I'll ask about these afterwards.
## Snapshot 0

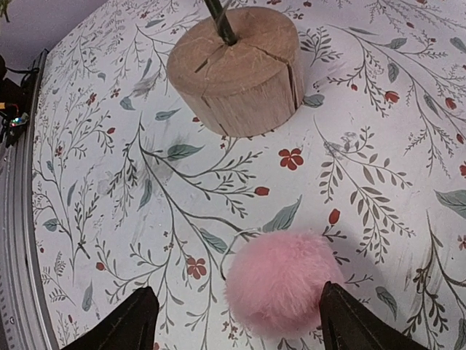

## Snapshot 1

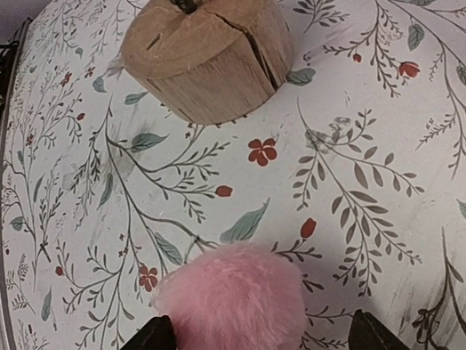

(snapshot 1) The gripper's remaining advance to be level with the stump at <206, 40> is 8.4 cm.
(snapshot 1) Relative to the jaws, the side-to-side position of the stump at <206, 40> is 2.4 cm to the left.
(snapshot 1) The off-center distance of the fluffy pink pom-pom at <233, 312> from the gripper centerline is 0.9 cm to the left.
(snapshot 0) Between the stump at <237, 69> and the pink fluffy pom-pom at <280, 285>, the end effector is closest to the pink fluffy pom-pom.
